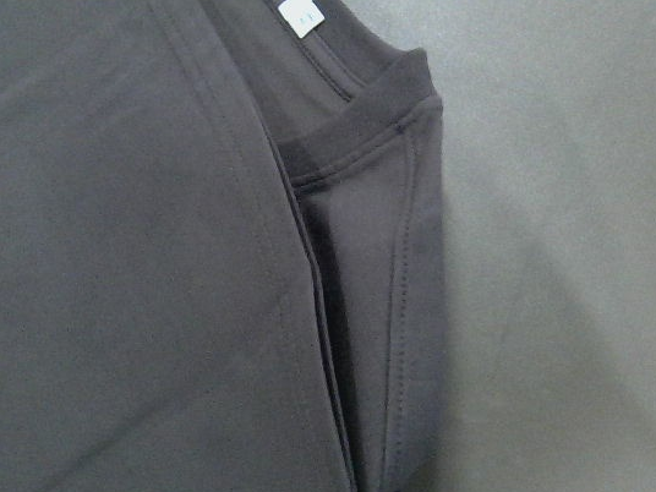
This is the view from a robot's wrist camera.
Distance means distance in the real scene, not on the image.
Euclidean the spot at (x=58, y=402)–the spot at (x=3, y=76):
15.6 cm
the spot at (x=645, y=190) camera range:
20.5 cm
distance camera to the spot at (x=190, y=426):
21.6 cm
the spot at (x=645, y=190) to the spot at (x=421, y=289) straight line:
8.7 cm
